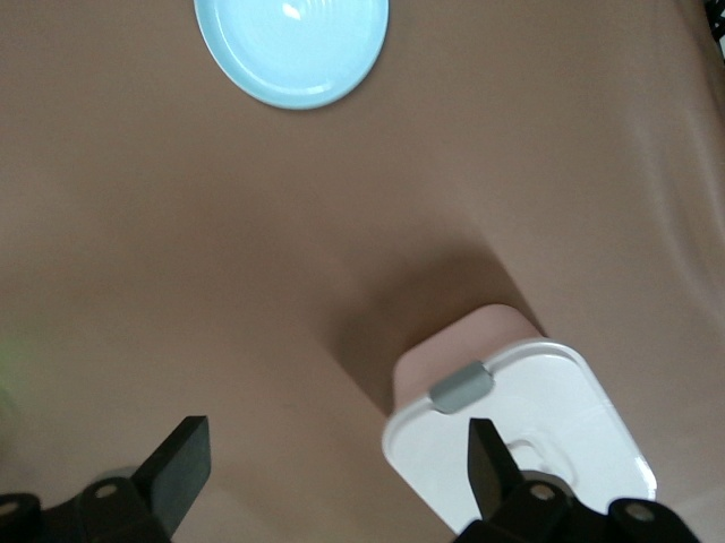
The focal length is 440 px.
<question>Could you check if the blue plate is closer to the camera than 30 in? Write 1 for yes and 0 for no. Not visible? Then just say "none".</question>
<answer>1</answer>
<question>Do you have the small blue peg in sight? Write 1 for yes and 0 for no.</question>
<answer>0</answer>
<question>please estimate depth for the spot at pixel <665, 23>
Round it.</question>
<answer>18 in</answer>
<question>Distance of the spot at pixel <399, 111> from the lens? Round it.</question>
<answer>19 in</answer>
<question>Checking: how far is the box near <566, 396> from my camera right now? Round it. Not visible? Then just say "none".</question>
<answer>18 in</answer>
